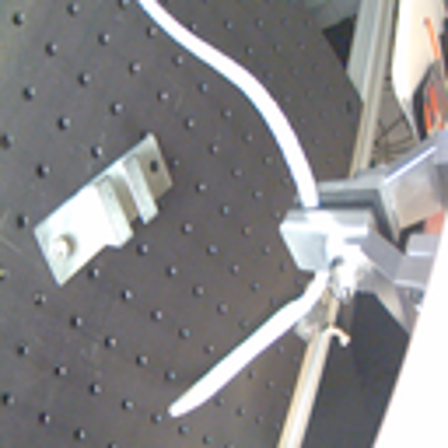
what depth is the bracket @ (103,215) at

7.8 inches.

How much does the bracket @ (103,215) measure along its longest side?

3.5 inches.

